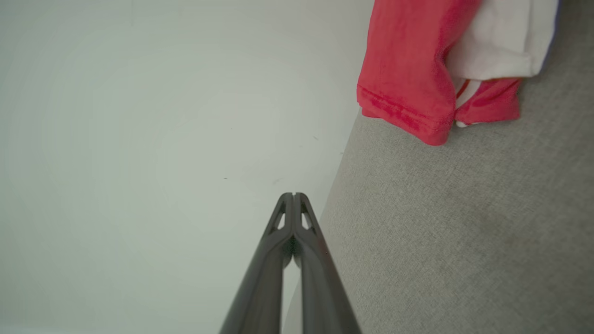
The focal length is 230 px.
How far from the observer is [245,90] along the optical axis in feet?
1.275

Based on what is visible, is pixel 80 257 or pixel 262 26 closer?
pixel 262 26

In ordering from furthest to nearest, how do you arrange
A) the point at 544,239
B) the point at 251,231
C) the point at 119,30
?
the point at 251,231 > the point at 119,30 > the point at 544,239

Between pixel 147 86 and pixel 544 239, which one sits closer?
pixel 544 239

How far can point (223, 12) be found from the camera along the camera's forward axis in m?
0.362

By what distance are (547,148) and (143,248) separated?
1.940ft

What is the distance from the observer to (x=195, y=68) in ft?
1.215

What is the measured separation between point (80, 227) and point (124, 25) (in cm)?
41.0

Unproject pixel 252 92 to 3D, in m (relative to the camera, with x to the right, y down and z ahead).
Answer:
(-0.075, -0.126, 0.392)

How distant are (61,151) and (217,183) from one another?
303 mm

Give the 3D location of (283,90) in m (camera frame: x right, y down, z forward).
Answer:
(-0.023, -0.135, 0.410)

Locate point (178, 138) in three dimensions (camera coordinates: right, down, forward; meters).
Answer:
(-0.206, -0.047, 0.400)

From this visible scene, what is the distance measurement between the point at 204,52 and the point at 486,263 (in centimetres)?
42.5

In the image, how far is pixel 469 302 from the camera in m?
0.138

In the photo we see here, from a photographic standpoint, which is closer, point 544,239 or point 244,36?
point 544,239

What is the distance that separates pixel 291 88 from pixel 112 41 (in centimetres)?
29.8

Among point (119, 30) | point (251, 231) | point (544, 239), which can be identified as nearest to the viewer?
point (544, 239)

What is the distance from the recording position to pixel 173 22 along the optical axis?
351 mm

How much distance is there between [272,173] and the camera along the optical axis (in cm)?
44.8

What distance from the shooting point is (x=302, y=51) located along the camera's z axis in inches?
15.87

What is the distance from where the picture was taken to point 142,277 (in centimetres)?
48.2

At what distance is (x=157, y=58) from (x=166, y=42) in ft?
0.095

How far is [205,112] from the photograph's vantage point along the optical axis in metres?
0.389
